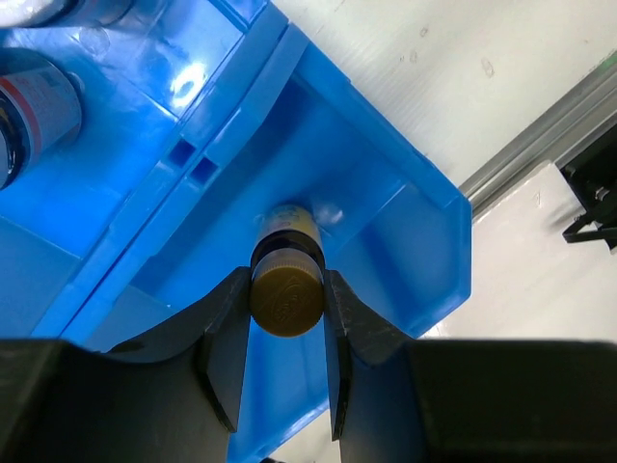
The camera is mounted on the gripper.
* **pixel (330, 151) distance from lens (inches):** 10.4
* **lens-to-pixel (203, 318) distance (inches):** 3.6
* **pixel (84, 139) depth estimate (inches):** 9.6
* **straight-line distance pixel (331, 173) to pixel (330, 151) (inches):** 0.6
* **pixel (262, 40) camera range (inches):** 6.3
